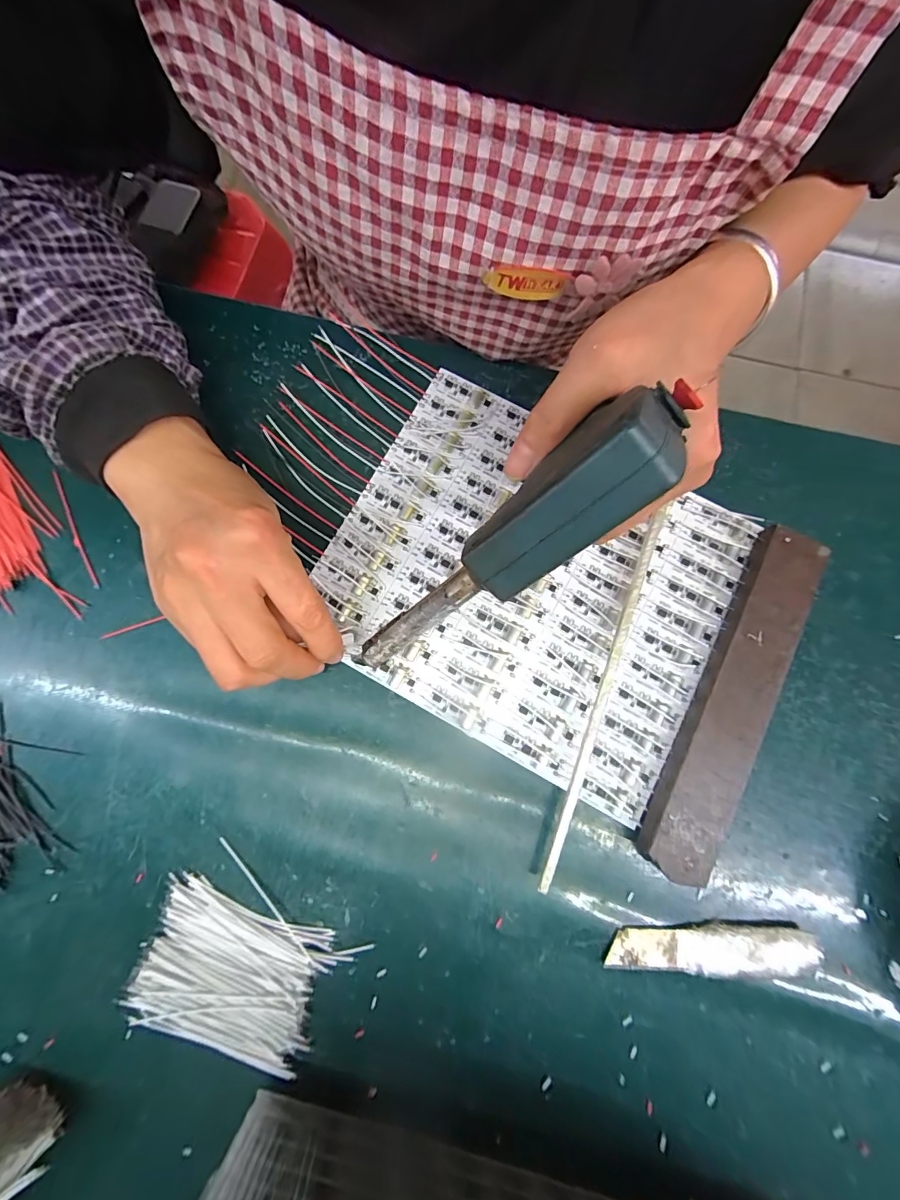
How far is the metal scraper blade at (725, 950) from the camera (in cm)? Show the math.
Endpoints: (605, 952), (823, 952)
Actual size: about 11.0 cm
Apparent size = 823 - 605 = 218 px
Focal length: about 440 px
Depth = focal length * actual size / apparent size = 440 * 11.0 / 218 = 22.2 cm
